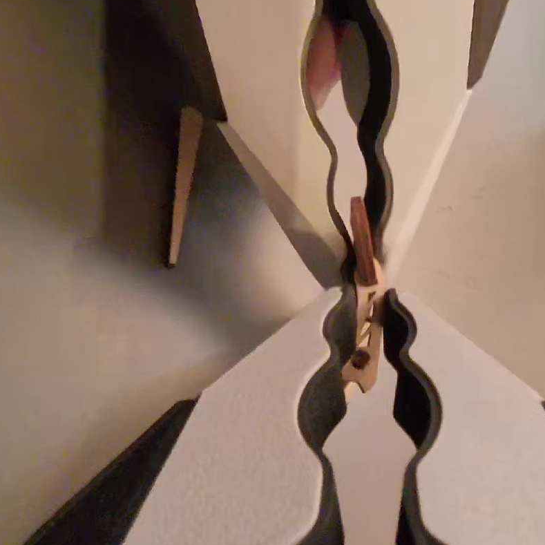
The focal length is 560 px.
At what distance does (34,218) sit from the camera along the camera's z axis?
6.21 inches

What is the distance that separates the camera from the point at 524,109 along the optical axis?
0.962 ft

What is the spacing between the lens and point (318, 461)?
0.08 meters

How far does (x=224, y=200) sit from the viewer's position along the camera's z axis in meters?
0.19

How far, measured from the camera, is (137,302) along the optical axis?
161 mm

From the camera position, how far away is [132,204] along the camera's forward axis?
171 millimetres

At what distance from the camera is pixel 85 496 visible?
0.259 feet
